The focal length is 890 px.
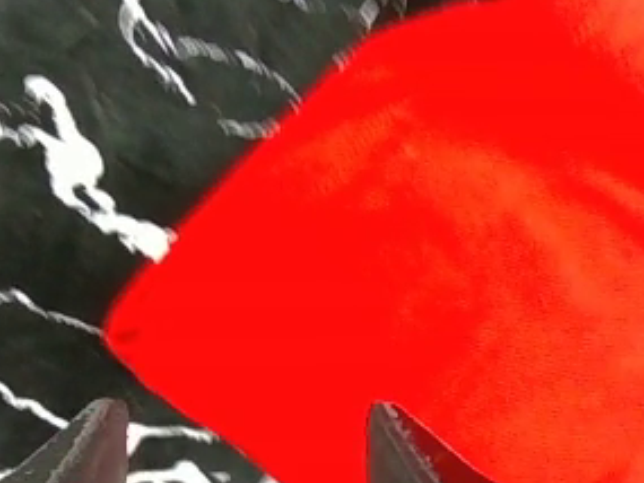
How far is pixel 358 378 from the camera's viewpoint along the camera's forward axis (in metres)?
0.198

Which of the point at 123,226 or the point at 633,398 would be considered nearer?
the point at 123,226

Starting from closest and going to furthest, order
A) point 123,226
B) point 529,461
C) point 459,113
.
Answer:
point 123,226, point 459,113, point 529,461

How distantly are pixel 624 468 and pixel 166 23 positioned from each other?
0.538 feet

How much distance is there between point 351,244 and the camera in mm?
191

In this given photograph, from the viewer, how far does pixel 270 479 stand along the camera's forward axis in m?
0.194

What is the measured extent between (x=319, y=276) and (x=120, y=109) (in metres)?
0.054

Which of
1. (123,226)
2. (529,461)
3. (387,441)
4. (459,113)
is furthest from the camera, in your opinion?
(529,461)

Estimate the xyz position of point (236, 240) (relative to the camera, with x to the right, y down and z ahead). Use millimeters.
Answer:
(-18, 0, 181)

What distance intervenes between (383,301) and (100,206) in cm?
6.6

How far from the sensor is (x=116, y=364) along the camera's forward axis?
17.5 centimetres

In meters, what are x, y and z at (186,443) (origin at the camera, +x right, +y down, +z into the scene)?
(-0.029, 0.043, 0.184)

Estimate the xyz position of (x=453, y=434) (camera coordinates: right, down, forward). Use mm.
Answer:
(31, 46, 211)

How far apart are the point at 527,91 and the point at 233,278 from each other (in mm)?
72

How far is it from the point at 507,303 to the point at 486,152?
0.121 feet

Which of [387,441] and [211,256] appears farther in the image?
[211,256]

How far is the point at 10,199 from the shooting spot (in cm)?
16.2

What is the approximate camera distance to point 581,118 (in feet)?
0.649

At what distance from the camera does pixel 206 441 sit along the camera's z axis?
0.186 metres

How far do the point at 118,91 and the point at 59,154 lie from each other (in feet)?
0.054

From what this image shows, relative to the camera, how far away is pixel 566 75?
0.187 meters

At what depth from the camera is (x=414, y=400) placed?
20.5 cm
